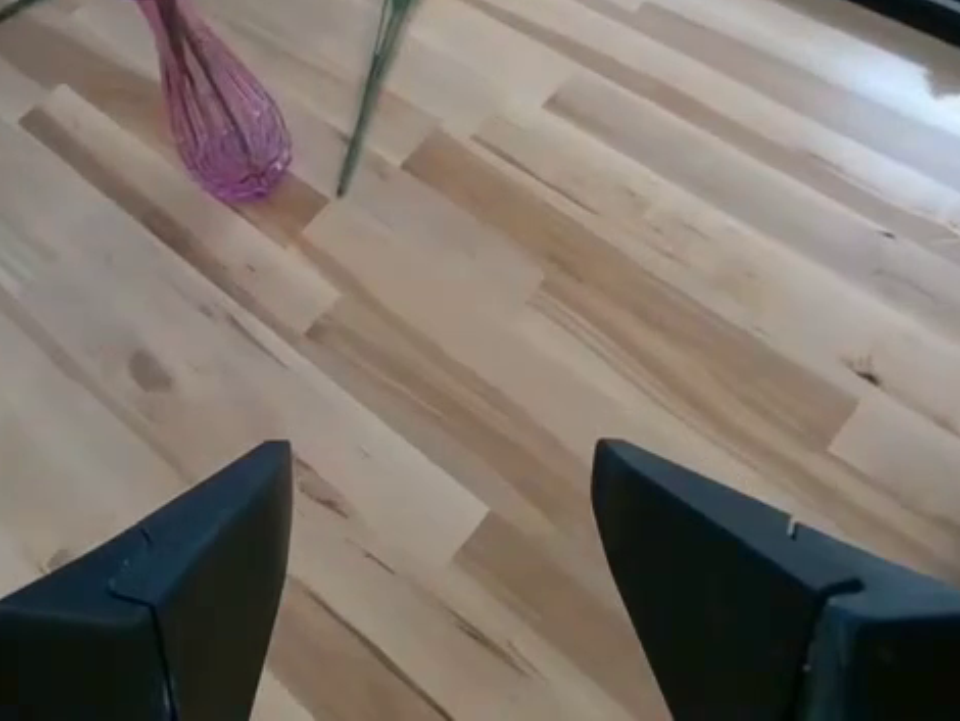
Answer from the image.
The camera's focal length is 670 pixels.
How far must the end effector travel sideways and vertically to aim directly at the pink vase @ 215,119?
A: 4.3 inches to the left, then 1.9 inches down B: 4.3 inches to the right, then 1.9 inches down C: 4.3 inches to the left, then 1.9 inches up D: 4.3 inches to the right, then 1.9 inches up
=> C
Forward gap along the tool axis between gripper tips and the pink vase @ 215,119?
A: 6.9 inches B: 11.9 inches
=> B
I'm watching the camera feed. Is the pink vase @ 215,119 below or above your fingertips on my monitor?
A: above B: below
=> A
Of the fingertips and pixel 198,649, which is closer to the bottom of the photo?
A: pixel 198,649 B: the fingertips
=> A
